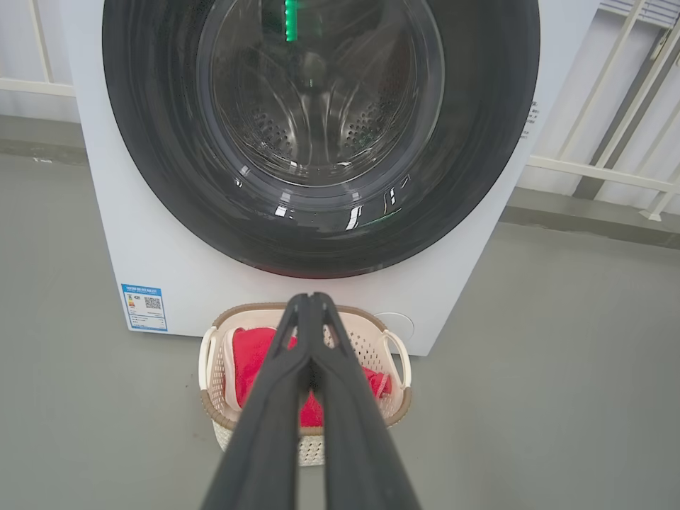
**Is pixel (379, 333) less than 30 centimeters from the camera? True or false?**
false

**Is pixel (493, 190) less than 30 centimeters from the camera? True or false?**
false

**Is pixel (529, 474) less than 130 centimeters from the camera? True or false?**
true

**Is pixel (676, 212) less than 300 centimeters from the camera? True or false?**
true

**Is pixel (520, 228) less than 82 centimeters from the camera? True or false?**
false

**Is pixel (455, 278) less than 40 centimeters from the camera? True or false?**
false

